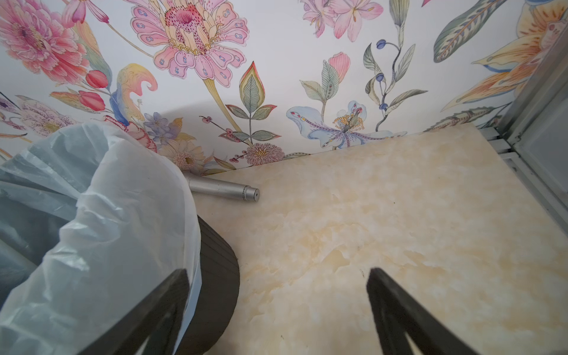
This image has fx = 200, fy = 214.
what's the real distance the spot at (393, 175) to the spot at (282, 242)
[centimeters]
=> They're about 23.3 cm apart.
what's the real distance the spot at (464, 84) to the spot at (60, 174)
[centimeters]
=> They're about 57.5 cm apart.
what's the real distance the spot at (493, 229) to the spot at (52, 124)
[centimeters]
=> They're about 77.9 cm apart.
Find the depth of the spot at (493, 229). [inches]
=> I'd estimate 10.9 in.
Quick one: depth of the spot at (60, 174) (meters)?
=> I'd say 0.231 m.
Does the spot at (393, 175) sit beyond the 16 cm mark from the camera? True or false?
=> true
